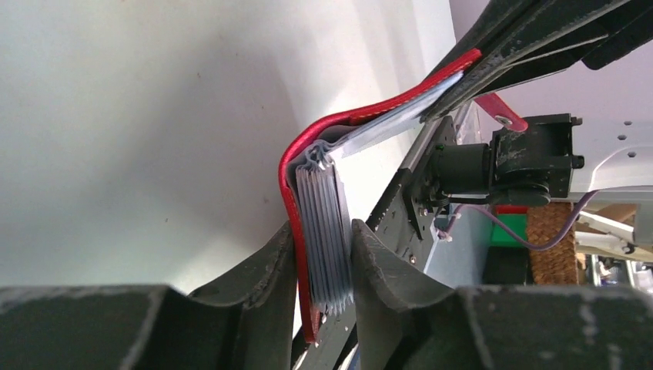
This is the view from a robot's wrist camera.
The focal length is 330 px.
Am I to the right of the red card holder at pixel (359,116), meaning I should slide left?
No
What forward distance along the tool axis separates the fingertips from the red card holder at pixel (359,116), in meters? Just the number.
0.018
